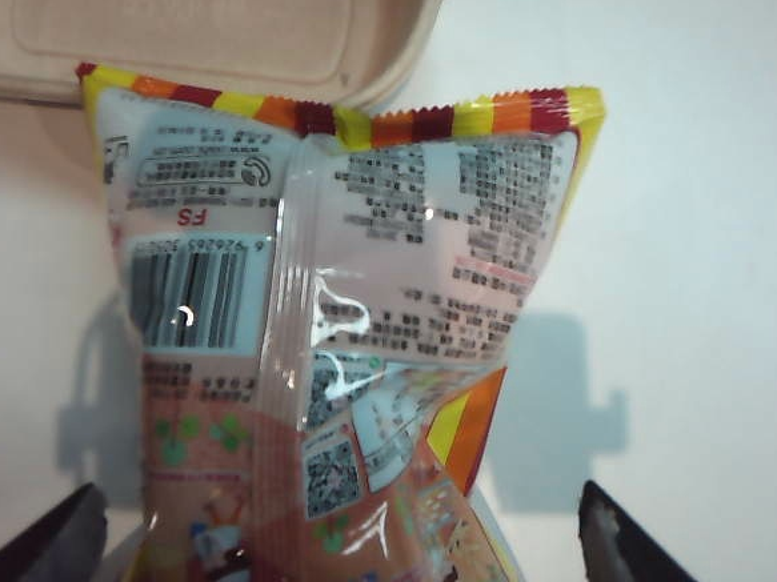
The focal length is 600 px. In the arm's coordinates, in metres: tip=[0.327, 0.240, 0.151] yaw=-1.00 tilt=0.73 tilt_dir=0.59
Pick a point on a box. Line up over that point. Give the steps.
Box: pixel (203, 16)
Going straight down, the gripper lands at: (355, 472)
Offset right in the picture ≈ -0.069 m
Offset up in the picture ≈ 0.146 m
Picture right, in the arm's axes = (cos(yaw), sin(yaw)) = (cos(-1.00), sin(-1.00)) = (0.540, -0.841)
Picture up, in the arm's axes = (-sin(yaw), cos(yaw)) = (0.841, 0.540)
Move = offset right × picture right + offset up × picture up = -0.069 × (0.540, -0.841) + 0.146 × (0.841, 0.540) = (0.086, 0.137) m
New position = tip + move = (0.327, 0.240) + (0.086, 0.137) = (0.413, 0.377) m
Length of the move = √(0.086² + 0.137²) = 0.162 m
Lined up before moving (within 0.02 m)? 0.162 ≥ 0.02, so no
